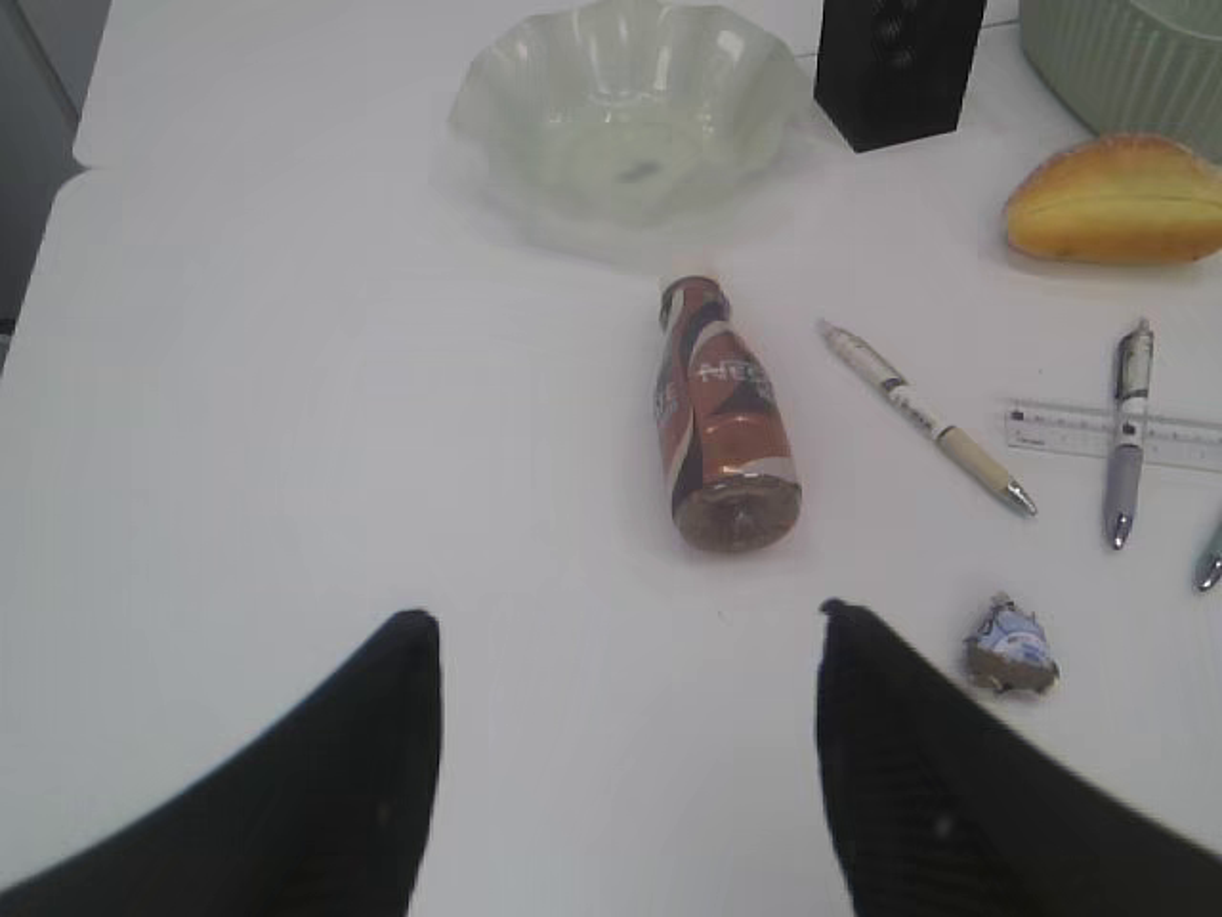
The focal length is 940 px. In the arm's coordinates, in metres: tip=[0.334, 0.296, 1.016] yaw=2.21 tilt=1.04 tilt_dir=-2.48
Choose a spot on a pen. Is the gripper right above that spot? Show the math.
Pen: at (846, 344)
Where the gripper would land: below the picture
Error right in the picture ≈ 0.108 m
Error up in the picture ≈ 0.295 m
Picture right, in the arm's axes = (cos(yaw), sin(yaw)) = (cos(2.21), sin(2.21)) = (-0.597, 0.803)
Picture up, in the arm's axes = (-sin(yaw), cos(yaw)) = (-0.803, -0.597)
Move = error right × picture right + error up × picture up = 0.108 × (-0.597, 0.803) + 0.295 × (-0.803, -0.597) = (-0.301, -0.089) m
Goal = tip + move = (0.334, 0.296) + (-0.301, -0.089) = (0.033, 0.207) m
Length of the move = √((-0.301)² + (-0.089)²) = 0.314 m
Lined up (within 0.02 m)? 0.314 ≥ 0.02, so no
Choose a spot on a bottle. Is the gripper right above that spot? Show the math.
Bottle: at (732, 478)
Where the gripper would land: below the picture
Error right in the picture ≈ 0.038 m
Error up in the picture ≈ 0.175 m
Picture right, in the arm's axes = (cos(yaw), sin(yaw)) = (cos(2.21), sin(2.21)) = (-0.597, 0.803)
Picture up, in the arm's axes = (-sin(yaw), cos(yaw)) = (-0.803, -0.597)
Move = error right × picture right + error up × picture up = 0.038 × (-0.597, 0.803) + 0.175 × (-0.803, -0.597) = (-0.163, -0.074) m
Goal = tip + move = (0.334, 0.296) + (-0.163, -0.074) = (0.171, 0.222) m
Length of the move = √((-0.163)² + (-0.074)²) = 0.179 m
Lined up (within 0.02 m)? 0.179 ≥ 0.02, so no
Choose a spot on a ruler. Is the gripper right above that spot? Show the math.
Ruler: at (1037, 425)
Where the gripper would land: below the picture
Error right in the picture ≈ 0.194 m
Error up in the picture ≈ 0.242 m
Picture right, in the arm's axes = (cos(yaw), sin(yaw)) = (cos(2.21), sin(2.21)) = (-0.597, 0.803)
Picture up, in the arm's axes = (-sin(yaw), cos(yaw)) = (-0.803, -0.597)
Move = error right × picture right + error up × picture up = 0.194 × (-0.597, 0.803) + 0.242 × (-0.803, -0.597) = (-0.310, 0.011) m
Goal = tip + move = (0.334, 0.296) + (-0.310, 0.011) = (0.024, 0.307) m
Length of the move = √((-0.310)² + 0.011²) = 0.310 m
Lined up (within 0.02 m)? 0.310 ≥ 0.02, so no
